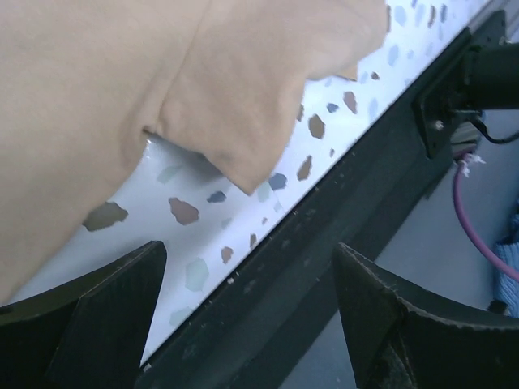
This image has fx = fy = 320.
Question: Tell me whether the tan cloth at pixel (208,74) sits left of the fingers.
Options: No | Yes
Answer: Yes

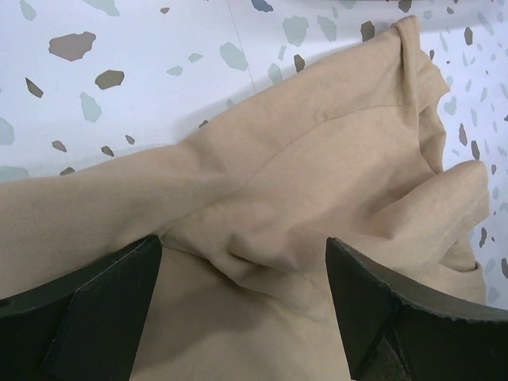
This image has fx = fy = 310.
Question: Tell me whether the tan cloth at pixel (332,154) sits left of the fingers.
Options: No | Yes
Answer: No

